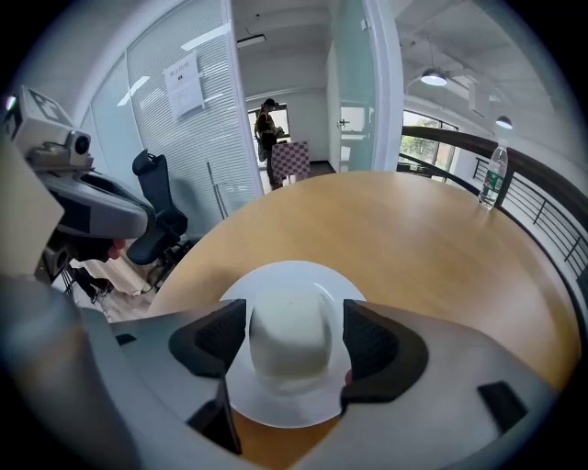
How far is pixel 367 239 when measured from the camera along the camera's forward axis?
0.625 feet

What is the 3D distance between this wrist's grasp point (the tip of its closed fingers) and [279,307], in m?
0.025

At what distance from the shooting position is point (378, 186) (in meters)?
0.342

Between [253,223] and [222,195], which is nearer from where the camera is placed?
[253,223]

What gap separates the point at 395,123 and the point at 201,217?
182.5 cm

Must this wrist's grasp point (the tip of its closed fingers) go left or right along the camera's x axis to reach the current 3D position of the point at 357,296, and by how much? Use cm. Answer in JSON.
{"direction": "right", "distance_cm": 6.9}

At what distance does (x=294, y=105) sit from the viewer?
2.787 meters

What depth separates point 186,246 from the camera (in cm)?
131.2

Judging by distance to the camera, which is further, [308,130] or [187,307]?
[308,130]

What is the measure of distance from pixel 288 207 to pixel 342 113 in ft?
5.618

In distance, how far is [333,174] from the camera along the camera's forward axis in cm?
46.1

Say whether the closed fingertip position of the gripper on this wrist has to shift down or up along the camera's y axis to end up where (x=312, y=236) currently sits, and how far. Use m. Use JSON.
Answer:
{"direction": "up", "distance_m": 0.047}

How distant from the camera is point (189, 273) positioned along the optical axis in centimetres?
17.9

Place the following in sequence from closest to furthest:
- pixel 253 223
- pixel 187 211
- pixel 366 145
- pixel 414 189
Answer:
pixel 253 223 → pixel 414 189 → pixel 366 145 → pixel 187 211

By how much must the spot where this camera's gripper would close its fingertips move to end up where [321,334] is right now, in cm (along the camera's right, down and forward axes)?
(3.0, 3.2, -0.8)

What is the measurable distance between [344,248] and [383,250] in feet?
0.182

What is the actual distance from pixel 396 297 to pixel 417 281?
39 millimetres

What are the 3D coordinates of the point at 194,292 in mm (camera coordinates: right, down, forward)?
(-129, 78, 150)

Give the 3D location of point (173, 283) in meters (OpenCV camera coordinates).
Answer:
(-0.182, 0.077, 0.165)

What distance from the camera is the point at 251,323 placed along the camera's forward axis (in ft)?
0.368

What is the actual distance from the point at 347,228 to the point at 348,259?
6.6 cm

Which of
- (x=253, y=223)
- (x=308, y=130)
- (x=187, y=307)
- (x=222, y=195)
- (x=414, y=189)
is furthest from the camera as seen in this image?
(x=308, y=130)

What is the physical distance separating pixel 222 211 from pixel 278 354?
1.213 metres

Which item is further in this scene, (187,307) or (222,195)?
(222,195)

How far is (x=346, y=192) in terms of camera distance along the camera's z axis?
0.329 metres

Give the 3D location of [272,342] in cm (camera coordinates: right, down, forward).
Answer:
(-1.8, 9.3, 9.8)

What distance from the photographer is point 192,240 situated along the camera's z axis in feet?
4.813
